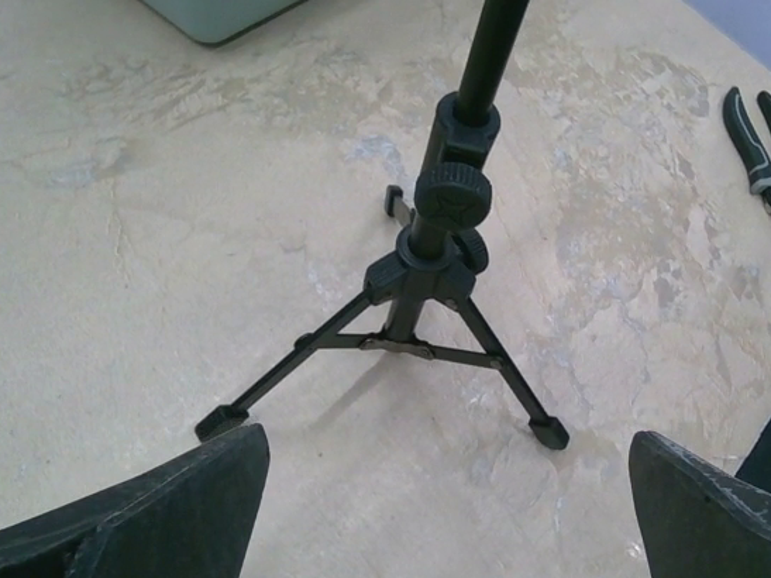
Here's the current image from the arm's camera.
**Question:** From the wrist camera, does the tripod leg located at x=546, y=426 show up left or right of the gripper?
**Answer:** Right.

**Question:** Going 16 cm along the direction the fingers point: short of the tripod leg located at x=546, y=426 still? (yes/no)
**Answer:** No.

